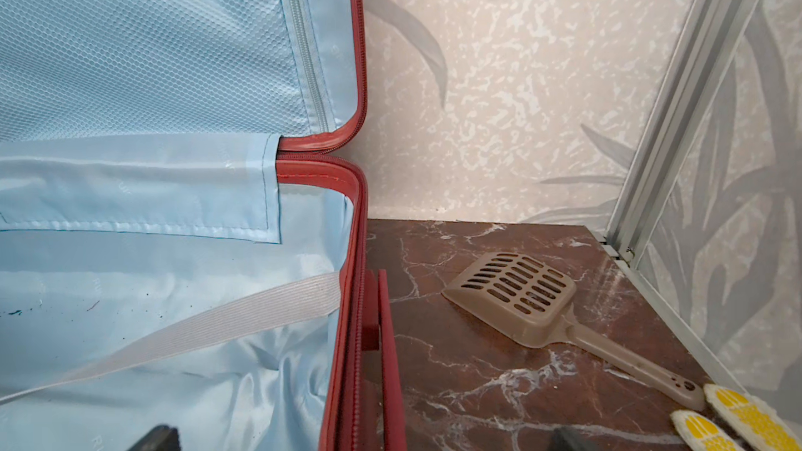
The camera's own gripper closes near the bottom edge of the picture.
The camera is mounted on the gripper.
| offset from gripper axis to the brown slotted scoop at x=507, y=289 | right by 12.8 centimetres, then down by 10.4 centimetres |
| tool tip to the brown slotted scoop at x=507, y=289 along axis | 21.2 centimetres |
